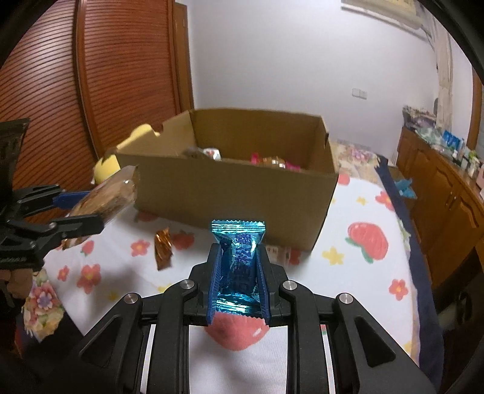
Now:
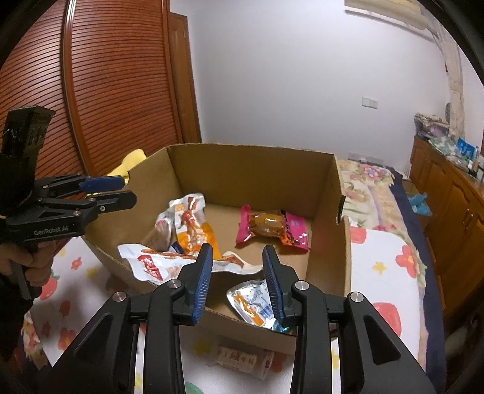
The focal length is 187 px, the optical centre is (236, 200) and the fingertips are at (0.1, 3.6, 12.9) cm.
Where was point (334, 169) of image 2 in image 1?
[321, 128]
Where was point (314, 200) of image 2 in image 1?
[307, 152]
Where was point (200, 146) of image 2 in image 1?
[219, 110]
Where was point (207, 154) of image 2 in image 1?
[224, 116]
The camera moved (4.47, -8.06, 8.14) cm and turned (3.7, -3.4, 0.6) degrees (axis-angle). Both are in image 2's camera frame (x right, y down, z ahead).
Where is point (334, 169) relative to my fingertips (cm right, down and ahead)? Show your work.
Match in image 1: (321, 128)
Lens distortion: too large to triangulate
Estimated depth ≈ 21.1 cm
Right of the camera ≈ 12.3 cm
Down from the camera ≈ -3.9 cm
From the fingertips = (right, down, depth) - fingertips = (12.3, -3.9, 21.1) - (0.1, 3.6, 12.9) = (12.2, -7.5, 8.2) cm
If I closed now, would that point be between the fingertips? no
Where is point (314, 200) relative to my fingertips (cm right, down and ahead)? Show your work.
Match in image 1: (307, 152)
Lens distortion: too large to triangulate
Estimated depth ≈ 28.3 cm
Right of the camera ≈ 12.6 cm
Down from the camera ≈ -0.1 cm
From the fingertips = (right, down, depth) - fingertips = (12.6, -0.1, 28.3) - (0.1, 3.6, 12.9) = (12.5, -3.7, 15.4) cm
If I closed now, would that point be between the fingertips? no
